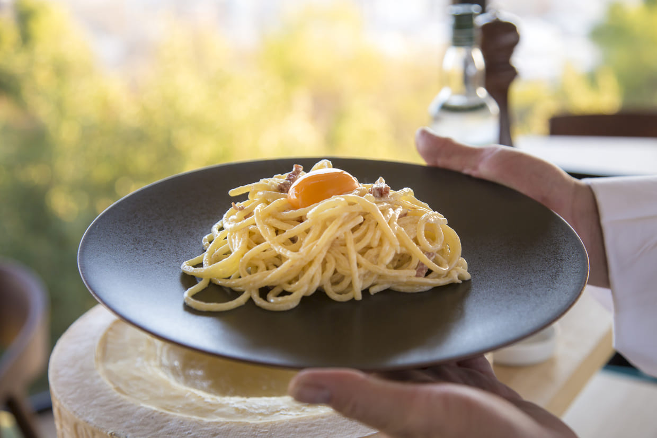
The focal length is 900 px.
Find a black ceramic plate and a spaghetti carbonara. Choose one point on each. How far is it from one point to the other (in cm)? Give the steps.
Black ceramic plate: pixel (326, 328), depth: about 46.6 cm
Spaghetti carbonara: pixel (323, 242), depth: about 52.5 cm
Difference across the image: about 4.3 cm
Depth difference = 52.5 - 46.6 = 5.9 cm
Distance = sqrt(difference across the image^2 + depth difference^2) = sqrt(4.3^2 + 5.9^2) = 7.3 cm
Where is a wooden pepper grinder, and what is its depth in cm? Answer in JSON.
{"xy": [499, 64], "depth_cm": 78.7}
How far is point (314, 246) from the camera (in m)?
0.523
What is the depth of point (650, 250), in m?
0.623
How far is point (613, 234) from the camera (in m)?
0.630
